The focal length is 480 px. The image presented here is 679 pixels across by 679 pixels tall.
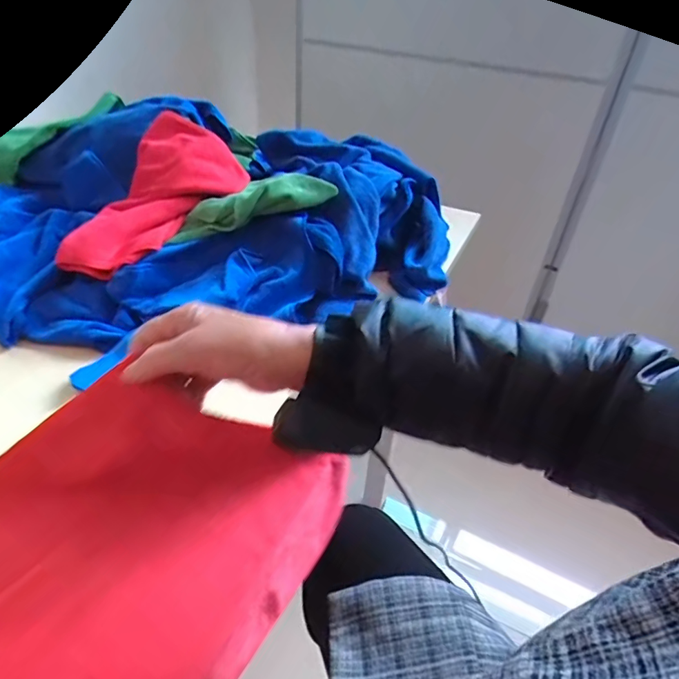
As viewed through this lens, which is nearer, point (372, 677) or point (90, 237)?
point (372, 677)

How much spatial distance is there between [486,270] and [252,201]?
14.40 inches

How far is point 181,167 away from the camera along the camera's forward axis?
705 millimetres

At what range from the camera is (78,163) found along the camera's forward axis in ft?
2.50

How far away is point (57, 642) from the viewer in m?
0.35

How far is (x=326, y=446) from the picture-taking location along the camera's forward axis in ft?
1.07

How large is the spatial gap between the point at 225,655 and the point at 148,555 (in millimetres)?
100

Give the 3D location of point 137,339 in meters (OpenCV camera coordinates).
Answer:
(-0.146, 0.000, 0.346)

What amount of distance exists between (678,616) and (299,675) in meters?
0.98

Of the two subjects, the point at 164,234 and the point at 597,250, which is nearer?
the point at 597,250

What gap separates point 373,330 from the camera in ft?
1.02

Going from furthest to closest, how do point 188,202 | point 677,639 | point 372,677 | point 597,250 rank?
point 188,202, point 372,677, point 597,250, point 677,639

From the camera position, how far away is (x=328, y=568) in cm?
65.8

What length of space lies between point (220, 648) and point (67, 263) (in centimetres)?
50.2

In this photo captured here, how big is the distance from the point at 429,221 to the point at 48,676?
0.72 meters

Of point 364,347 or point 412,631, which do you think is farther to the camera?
point 412,631

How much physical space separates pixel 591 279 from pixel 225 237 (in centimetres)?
50.6

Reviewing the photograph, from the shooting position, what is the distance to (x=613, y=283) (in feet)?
1.01

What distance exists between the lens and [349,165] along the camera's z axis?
32.03 inches

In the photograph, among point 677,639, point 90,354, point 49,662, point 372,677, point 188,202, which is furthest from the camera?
point 188,202

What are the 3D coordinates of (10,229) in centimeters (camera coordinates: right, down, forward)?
(-49.5, -16.6, 71.6)

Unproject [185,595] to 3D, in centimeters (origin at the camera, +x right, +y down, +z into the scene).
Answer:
(-12.5, 20.8, 38.8)

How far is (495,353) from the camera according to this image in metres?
0.31
